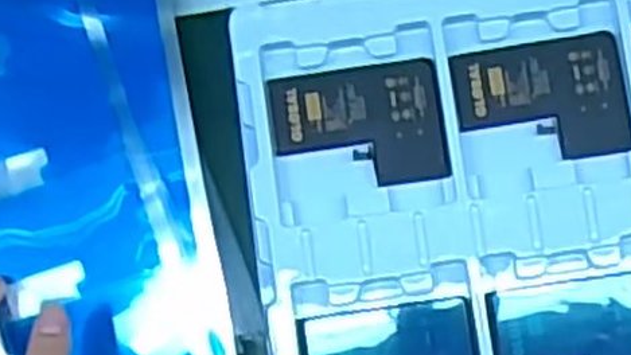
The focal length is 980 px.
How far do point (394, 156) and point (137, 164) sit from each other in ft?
0.437

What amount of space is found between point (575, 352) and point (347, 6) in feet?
0.725

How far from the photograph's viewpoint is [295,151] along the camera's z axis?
0.528 meters

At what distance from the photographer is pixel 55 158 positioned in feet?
1.693

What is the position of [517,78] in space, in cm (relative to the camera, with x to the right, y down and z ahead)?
(10.8, -5.3, 52.2)

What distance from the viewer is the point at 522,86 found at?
521mm

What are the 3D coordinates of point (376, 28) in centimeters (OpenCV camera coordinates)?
(3.3, -8.0, 53.2)

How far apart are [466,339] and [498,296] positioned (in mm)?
28

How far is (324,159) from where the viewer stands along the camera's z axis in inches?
20.71

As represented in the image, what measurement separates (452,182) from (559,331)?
0.315ft

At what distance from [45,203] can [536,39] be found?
0.271 m

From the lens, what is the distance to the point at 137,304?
1.660 feet

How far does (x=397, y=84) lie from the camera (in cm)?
52.8

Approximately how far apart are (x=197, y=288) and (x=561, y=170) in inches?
7.87

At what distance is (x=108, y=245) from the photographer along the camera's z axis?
1.669ft

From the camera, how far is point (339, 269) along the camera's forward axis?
51.4 cm

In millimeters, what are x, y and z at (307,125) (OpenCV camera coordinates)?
(-4, -28, 530)

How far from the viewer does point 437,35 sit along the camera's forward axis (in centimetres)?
52.6
